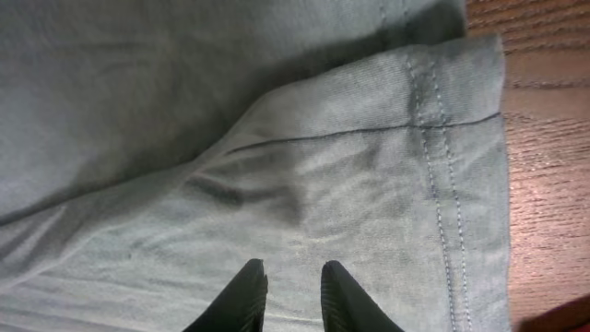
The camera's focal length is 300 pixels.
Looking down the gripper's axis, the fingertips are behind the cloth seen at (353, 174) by 2.3 cm.
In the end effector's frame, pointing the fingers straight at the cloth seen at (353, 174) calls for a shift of 2.1 cm to the right and 2.4 cm up.
